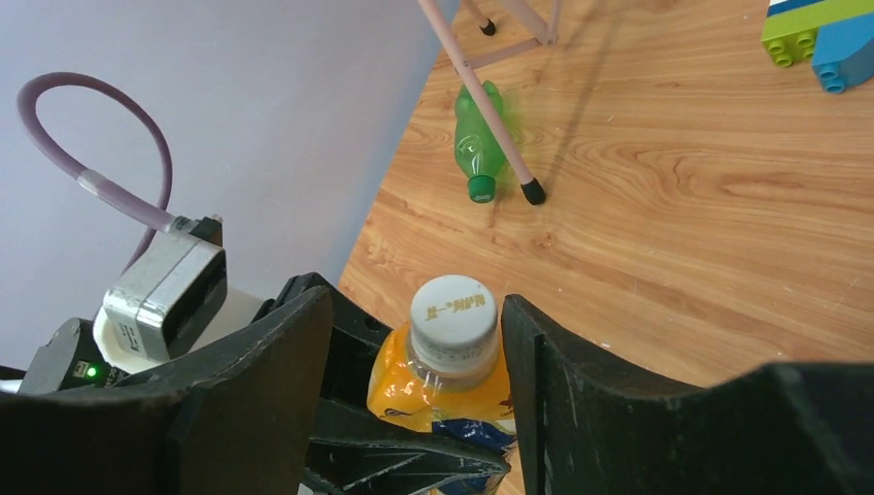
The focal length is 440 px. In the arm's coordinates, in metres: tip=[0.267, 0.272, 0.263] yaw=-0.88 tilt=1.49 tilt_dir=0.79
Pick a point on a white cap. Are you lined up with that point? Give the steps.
White cap: pixel (454, 308)
Going straight down, the gripper lands at: (420, 300)
Offset right in the picture ~ 0.009 m
Offset up in the picture ~ -0.005 m
Picture right, in the arm's axes = (cos(yaw), sin(yaw)) = (cos(-0.88), sin(-0.88)) = (0.637, -0.771)
Picture up, in the arm's axes = (-sin(yaw), cos(yaw)) = (0.771, 0.637)
Move = offset right * picture right + offset up * picture up = 0.009 * (0.637, -0.771) + (-0.005) * (0.771, 0.637) = (0.002, -0.010) m
Goal = tip + move = (0.267, 0.272) + (0.002, -0.010) = (0.269, 0.262) m
Distance to move = sqrt(0.002**2 + (-0.010)**2) = 0.010 m
Lined up (within 0.02 m)? 0.010 < 0.02, so yes
